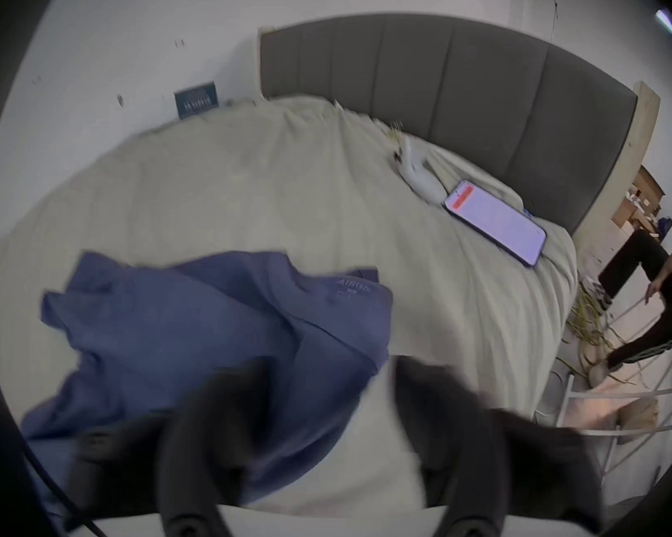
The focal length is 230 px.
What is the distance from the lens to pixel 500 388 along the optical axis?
15.3 cm

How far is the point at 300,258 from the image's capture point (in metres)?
0.231

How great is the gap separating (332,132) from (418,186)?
21.9 centimetres

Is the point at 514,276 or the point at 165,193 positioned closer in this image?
the point at 514,276

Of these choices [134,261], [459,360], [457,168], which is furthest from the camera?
[457,168]

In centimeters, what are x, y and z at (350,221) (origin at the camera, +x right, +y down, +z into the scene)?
(1.7, -5.4, 26.4)

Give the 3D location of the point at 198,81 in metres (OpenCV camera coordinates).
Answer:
(-0.558, -0.747, 0.619)

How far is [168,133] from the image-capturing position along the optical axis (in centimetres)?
49.3

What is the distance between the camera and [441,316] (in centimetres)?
19.6

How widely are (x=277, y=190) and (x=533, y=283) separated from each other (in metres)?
0.354

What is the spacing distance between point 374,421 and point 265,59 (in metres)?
1.053

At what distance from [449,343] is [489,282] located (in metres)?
0.096

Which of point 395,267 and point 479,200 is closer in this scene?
point 395,267

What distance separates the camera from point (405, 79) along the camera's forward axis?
33.6 cm

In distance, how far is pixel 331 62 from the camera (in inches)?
17.05

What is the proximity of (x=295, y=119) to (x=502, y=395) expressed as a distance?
0.594 meters

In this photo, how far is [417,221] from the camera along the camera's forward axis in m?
0.275

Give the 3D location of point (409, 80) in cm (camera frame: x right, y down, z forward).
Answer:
(14.3, -35.6, 33.2)

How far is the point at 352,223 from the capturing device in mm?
263

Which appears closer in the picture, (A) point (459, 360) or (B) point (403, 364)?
(B) point (403, 364)

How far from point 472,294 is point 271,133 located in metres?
0.446

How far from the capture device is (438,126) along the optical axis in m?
0.348

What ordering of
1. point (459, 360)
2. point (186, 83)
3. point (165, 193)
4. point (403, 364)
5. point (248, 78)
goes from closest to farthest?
1. point (403, 364)
2. point (459, 360)
3. point (165, 193)
4. point (186, 83)
5. point (248, 78)
